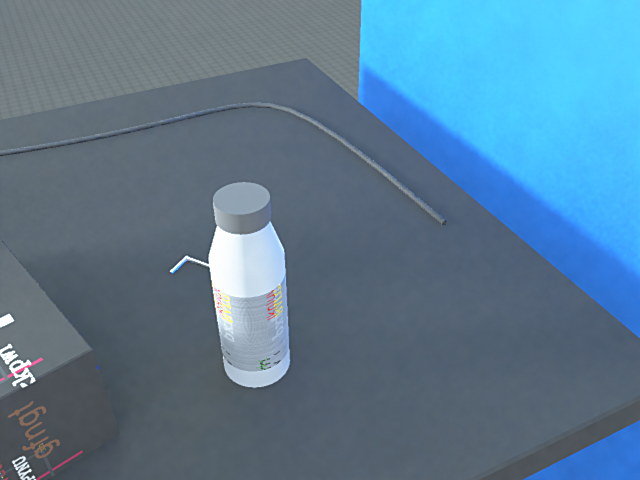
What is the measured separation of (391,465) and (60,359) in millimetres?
186

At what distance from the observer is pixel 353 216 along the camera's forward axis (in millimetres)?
552

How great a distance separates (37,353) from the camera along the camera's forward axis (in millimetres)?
337

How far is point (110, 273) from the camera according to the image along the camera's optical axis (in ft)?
1.631

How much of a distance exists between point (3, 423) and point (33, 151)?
0.381m

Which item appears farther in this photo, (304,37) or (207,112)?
(304,37)

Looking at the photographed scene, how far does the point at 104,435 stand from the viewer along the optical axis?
0.376m

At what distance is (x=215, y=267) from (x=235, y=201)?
0.133 ft

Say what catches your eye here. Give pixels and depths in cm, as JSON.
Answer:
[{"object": "bottle", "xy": [249, 286], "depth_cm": 36.0}]

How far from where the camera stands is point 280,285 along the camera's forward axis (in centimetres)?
37.4

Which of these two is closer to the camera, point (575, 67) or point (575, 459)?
point (575, 67)

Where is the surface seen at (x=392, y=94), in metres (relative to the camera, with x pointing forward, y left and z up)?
(0.810, -0.089, 0.178)

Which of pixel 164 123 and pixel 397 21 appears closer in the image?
pixel 164 123

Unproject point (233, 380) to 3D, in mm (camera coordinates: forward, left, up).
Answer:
(415, 54, -88)

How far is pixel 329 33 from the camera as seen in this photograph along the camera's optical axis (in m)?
2.958

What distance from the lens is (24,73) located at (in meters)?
2.641

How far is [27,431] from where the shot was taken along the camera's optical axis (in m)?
0.336

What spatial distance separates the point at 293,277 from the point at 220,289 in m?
0.129
